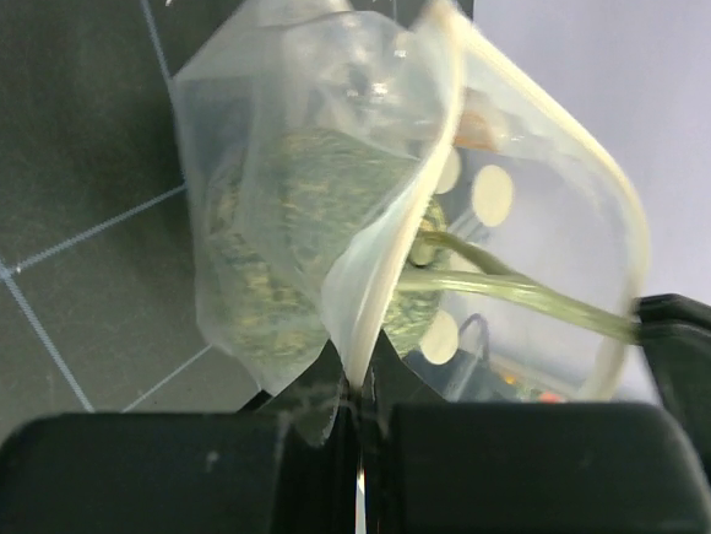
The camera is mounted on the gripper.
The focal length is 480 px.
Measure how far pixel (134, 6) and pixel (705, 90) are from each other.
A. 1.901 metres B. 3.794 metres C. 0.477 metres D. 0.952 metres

C. 0.477 metres

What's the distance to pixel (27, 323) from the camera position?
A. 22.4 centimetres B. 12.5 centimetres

A. 22.4 centimetres

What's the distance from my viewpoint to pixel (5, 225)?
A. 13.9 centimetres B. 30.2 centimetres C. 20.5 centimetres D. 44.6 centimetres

C. 20.5 centimetres

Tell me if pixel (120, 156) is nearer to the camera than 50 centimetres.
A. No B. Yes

B. Yes

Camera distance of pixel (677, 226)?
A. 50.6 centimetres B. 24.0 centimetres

A. 50.6 centimetres

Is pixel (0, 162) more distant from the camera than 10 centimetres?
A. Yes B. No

A. Yes

